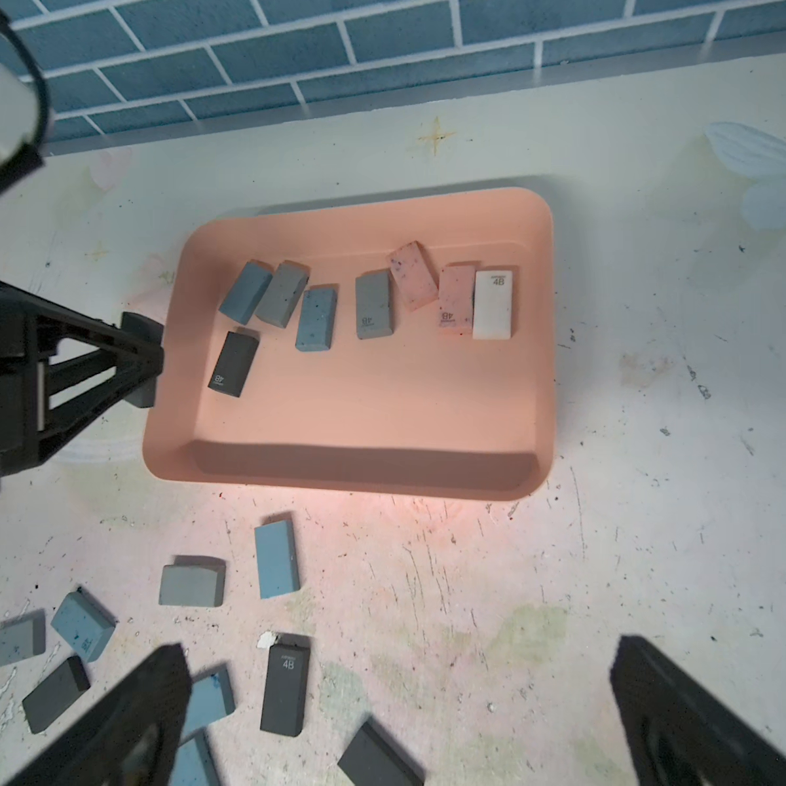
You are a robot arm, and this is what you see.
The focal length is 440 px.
With 9.2cm more along my pointing direction, would I still be short of the blue eraser at x=276, y=544?
yep
Would a move to the left bring the gripper in line with the blue eraser at x=276, y=544?
yep
How far in front of the end effector tip, along its axis, is the black eraser at x=237, y=353?
26cm
How far past the fingertips, in the pointing direction, is the salmon-pink storage box at x=420, y=411?
21cm
